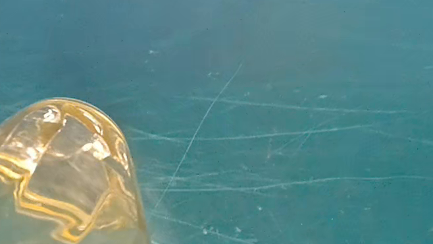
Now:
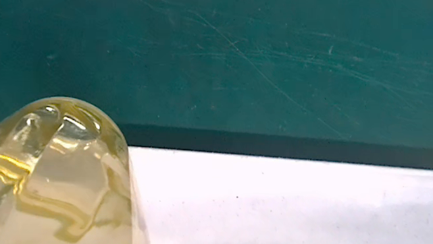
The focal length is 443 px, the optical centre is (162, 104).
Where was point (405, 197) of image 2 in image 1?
out of view
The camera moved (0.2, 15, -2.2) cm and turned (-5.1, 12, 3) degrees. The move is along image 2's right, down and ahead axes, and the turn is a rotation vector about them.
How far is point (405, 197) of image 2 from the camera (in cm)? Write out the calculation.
Match in image 1: out of view, so can't triangulate
Depth by eye ≈ 24.2 cm
